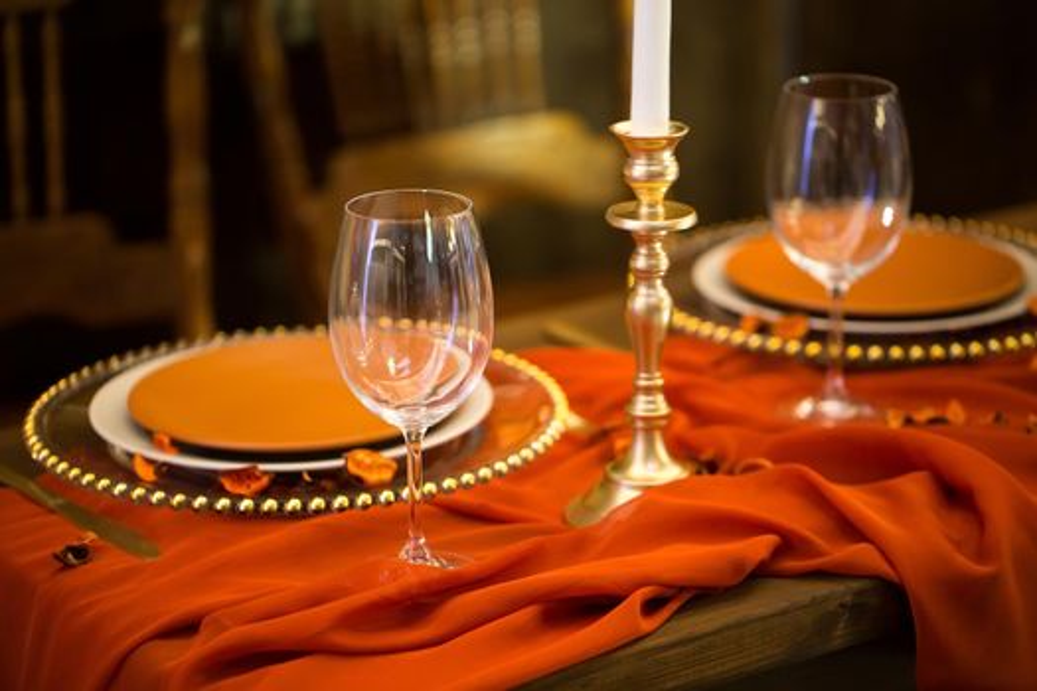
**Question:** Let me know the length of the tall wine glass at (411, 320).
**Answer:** around 21 centimetres

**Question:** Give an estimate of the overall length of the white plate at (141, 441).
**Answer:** around 25 centimetres

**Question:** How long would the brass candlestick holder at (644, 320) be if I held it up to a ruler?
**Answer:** around 23 centimetres

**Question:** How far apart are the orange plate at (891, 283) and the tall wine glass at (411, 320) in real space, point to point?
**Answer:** around 53 centimetres

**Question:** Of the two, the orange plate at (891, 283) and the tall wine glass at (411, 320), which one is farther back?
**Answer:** the orange plate

